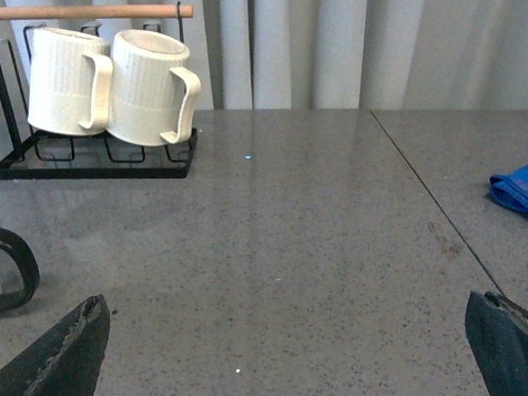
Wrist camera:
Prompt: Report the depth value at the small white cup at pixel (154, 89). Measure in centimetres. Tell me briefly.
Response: The small white cup at pixel (154, 89) has a depth from the camera of 43 cm.

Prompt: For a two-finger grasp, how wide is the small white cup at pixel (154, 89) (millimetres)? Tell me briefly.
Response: To fit around the small white cup at pixel (154, 89), the fingers should spread 88 mm.

